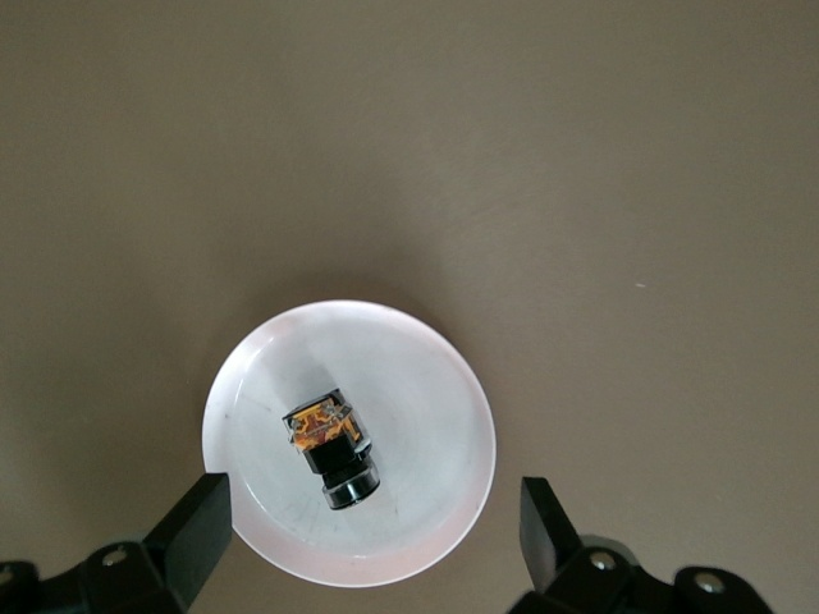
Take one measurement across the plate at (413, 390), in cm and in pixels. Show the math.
True span ≈ 18.4 cm
Edges: (289, 311), (412, 574)
Apparent span = √((412 - 289)² + (574 - 311)²) = 290 px
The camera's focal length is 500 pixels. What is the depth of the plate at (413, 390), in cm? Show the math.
Depth = focal length × true span / apparent span = 500 × 18.4 / 290 = 31.7 cm
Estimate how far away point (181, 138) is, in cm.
31.5
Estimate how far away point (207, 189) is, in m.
0.32
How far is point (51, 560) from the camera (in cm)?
34.4
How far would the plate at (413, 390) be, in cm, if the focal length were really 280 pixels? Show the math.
Depth = focal length × true span / apparent span = 280 × 18.4 / 290 = 17.8 cm
